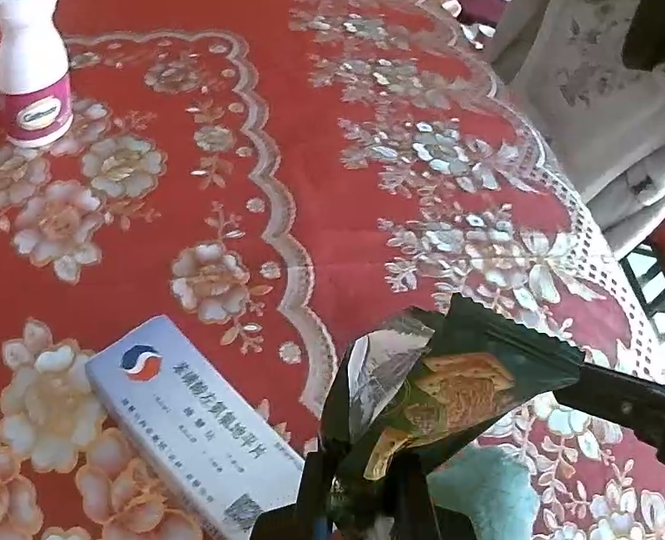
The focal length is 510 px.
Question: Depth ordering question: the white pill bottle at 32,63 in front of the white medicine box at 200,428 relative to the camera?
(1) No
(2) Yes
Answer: (1) No

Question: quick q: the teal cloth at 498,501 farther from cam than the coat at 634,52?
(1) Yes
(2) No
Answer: (2) No

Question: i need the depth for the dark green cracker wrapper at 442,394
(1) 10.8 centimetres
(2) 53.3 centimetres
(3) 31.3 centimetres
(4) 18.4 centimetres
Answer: (1) 10.8 centimetres

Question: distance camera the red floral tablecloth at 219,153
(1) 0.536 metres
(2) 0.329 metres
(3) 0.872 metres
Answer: (2) 0.329 metres

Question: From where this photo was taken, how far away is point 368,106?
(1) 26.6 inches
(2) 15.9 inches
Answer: (2) 15.9 inches

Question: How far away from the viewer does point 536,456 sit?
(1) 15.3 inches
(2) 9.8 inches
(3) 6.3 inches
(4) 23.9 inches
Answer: (2) 9.8 inches

